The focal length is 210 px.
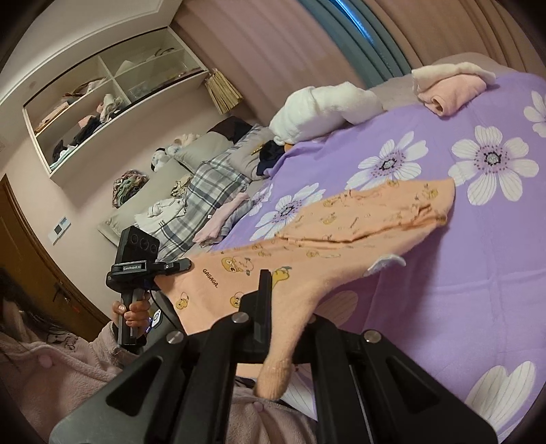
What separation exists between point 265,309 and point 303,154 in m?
0.81

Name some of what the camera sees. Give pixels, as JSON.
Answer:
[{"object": "pink fleece sleeve", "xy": [108, 348]}]

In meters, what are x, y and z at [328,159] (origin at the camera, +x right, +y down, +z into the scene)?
(0.198, -0.234, 0.726)

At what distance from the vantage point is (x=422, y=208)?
0.26 m

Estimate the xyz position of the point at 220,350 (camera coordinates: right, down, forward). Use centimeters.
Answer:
(-1.9, 4.5, 6.4)

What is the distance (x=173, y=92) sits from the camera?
1.39 m

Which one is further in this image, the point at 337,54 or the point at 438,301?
the point at 337,54

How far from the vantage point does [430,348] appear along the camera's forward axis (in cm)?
14.9

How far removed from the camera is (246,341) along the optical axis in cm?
7.8

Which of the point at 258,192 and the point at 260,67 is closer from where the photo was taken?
the point at 258,192

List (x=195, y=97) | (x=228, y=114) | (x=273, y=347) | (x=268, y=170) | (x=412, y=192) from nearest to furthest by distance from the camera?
(x=273, y=347) < (x=412, y=192) < (x=268, y=170) < (x=195, y=97) < (x=228, y=114)

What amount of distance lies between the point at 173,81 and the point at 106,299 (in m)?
1.82

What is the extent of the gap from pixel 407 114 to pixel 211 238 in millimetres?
840

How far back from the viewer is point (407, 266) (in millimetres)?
244

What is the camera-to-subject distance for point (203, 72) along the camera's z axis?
1472 millimetres

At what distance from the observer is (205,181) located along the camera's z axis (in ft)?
3.84

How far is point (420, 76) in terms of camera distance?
0.37m

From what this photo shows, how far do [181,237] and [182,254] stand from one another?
8.7cm
